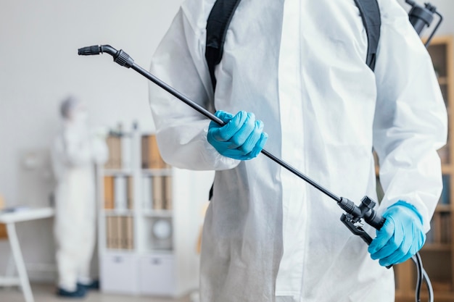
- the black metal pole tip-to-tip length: 0.68 metres
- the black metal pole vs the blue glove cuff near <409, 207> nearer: the black metal pole
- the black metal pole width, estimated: 0.01 metres
